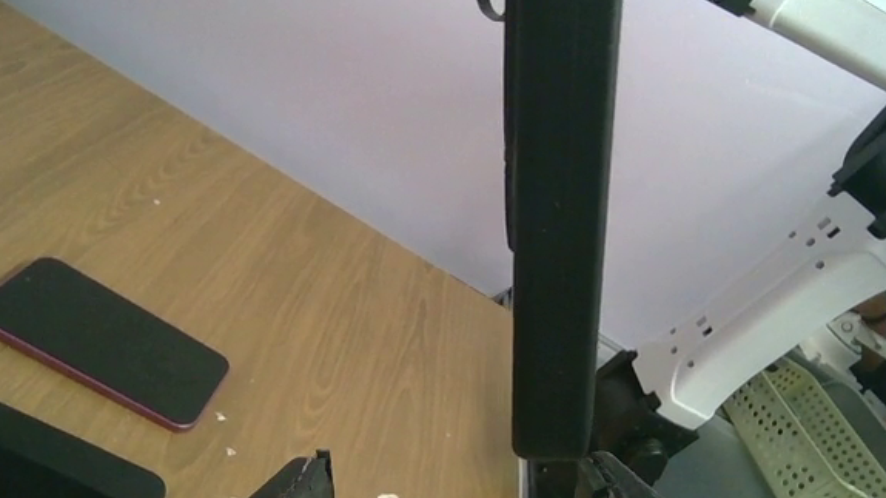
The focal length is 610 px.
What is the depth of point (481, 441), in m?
0.55
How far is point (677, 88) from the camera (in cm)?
65.1
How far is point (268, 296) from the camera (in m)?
0.52
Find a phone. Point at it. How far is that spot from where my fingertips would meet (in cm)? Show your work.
Where the fingertips would meet: at (452, 491), depth ≈ 9.5 cm
Phone: at (51, 310), depth ≈ 38.2 cm
Forward = object depth − fingertip depth = 38.2 − 9.5 = 28.7 cm
Right of the fingertips ≈ -25.3 cm
Down from the fingertips ≈ -1.1 cm
Total distance = √(forward² + right² + down²) = √(28.7² + (-25.3)² + (-1.1)²) = 38.3 cm
